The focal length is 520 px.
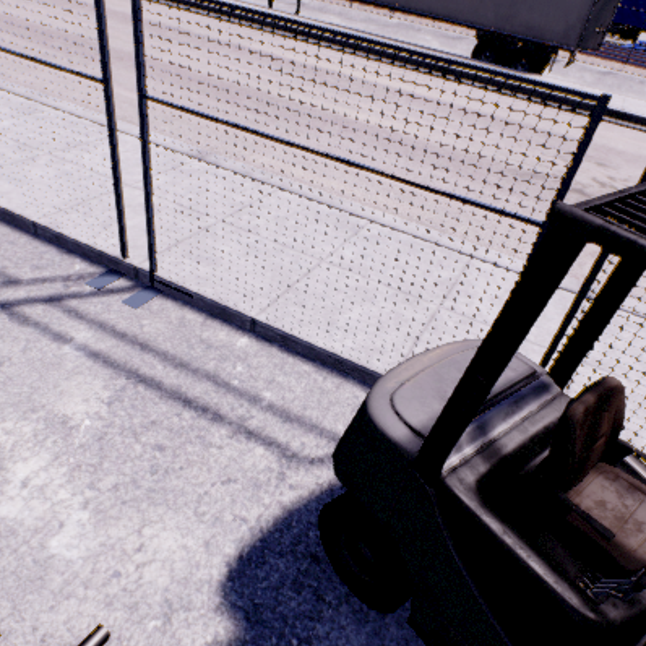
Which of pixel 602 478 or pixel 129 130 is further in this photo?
pixel 129 130

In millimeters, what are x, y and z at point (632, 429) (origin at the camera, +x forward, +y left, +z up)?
(3905, -2343, -821)

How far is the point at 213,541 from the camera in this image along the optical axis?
2.81m

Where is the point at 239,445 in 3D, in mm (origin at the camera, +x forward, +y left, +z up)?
(3388, 558, -823)

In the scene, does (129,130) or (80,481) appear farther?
(129,130)

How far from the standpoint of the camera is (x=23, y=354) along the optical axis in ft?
12.4

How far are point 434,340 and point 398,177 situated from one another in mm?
1679

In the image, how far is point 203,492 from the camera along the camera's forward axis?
3.06m

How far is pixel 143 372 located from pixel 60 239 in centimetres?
203

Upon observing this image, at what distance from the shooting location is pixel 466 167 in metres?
9.32

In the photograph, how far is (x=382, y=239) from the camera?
589 cm

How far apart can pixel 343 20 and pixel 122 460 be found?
25.8m

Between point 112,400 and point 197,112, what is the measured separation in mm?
2053

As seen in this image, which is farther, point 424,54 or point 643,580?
point 424,54

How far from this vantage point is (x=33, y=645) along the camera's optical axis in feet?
7.43

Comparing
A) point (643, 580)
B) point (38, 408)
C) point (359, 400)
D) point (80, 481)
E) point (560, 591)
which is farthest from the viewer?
point (359, 400)

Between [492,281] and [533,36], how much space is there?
16.0 meters

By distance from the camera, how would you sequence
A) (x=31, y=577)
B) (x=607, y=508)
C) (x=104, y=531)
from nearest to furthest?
(x=607, y=508) < (x=31, y=577) < (x=104, y=531)

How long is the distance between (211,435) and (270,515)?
2.35ft

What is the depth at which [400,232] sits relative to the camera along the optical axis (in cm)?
610

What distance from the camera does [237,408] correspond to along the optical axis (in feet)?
12.0

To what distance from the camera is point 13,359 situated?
3716 mm

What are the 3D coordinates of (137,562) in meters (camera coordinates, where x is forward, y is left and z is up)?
(2.65, 0.98, -1.27)
